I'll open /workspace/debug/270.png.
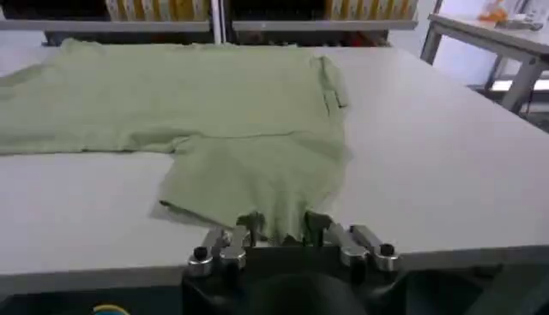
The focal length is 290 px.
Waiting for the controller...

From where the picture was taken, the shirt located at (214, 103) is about 41.2 cm away.
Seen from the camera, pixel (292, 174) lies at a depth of 28.0 cm.
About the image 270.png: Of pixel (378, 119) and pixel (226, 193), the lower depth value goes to pixel (226, 193).
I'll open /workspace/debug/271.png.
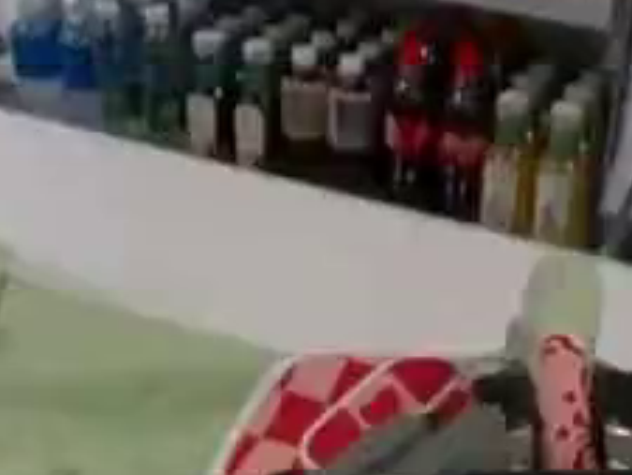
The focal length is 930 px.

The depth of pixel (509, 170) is 115.7 cm.
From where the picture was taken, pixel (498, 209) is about 118.6 cm away.
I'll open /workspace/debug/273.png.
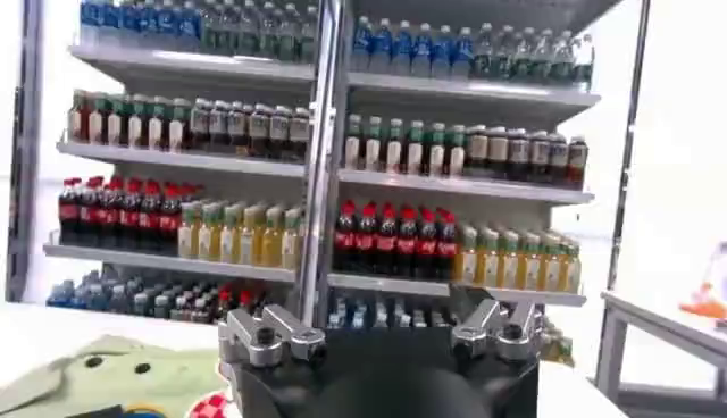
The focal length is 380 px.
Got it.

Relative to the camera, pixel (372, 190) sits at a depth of 155.9 cm.
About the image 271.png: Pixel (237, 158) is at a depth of 137.0 cm.
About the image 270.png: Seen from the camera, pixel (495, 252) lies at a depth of 21.9 cm.
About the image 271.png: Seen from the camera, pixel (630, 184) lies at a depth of 99.3 cm.
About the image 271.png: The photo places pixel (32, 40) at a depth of 143.7 cm.
